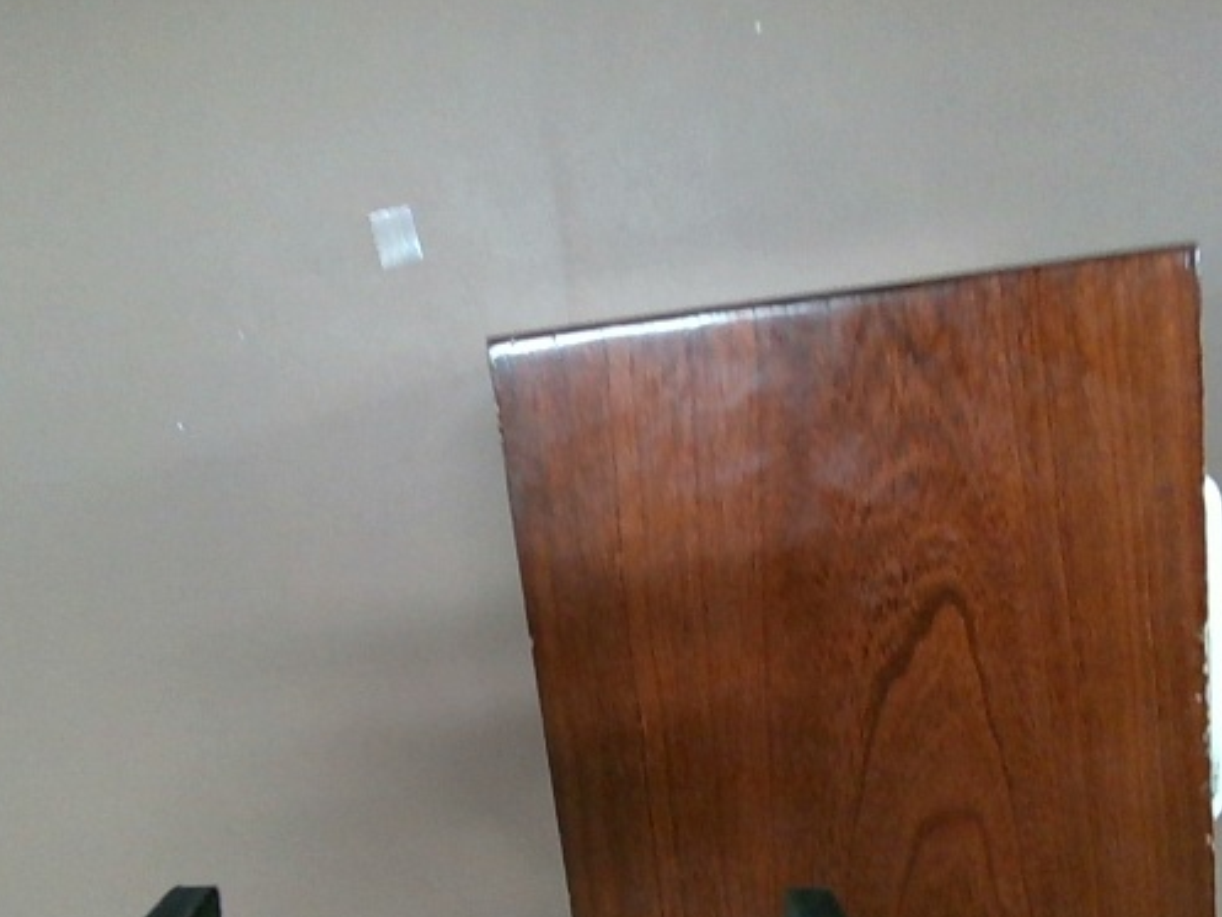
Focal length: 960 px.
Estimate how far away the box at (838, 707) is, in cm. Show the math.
True size: about 25.2 cm
Opposite edges: (547, 746), (1203, 660)
Size in the image = sqrt((1203 - 547)^2 + (746 - 660)^2) = 662 px
Distance = focal length * true size / size in the image = 960 * 25.2 / 662 = 36.5 cm
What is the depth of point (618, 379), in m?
0.342
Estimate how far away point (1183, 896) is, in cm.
37.6
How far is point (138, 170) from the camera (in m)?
0.525
